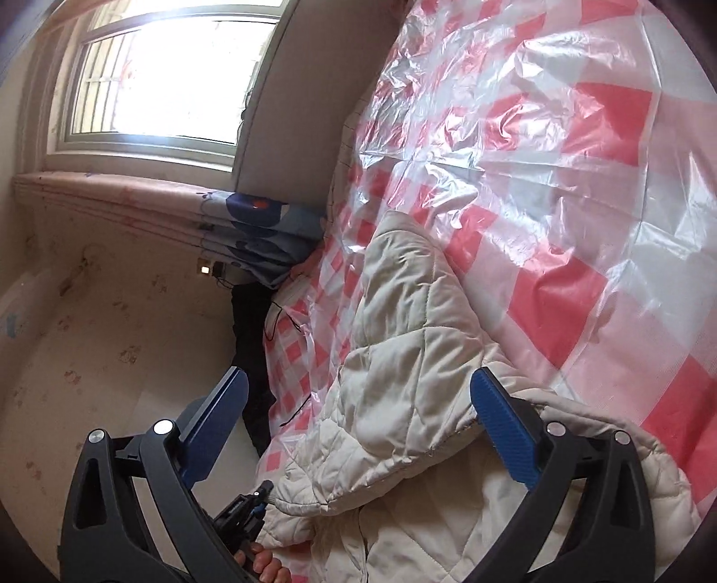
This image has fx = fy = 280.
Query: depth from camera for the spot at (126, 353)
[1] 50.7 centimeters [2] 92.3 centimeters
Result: 2
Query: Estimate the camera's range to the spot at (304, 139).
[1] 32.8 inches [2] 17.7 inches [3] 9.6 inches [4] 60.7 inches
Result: 1
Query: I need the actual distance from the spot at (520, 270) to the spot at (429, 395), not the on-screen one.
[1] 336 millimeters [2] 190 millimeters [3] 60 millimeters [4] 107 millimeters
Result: 4
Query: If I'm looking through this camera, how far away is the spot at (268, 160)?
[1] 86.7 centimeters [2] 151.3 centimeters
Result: 1
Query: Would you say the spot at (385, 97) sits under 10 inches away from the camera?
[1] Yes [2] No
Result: 2
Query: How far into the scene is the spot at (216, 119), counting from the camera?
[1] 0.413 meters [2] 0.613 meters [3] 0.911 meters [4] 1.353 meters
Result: 3
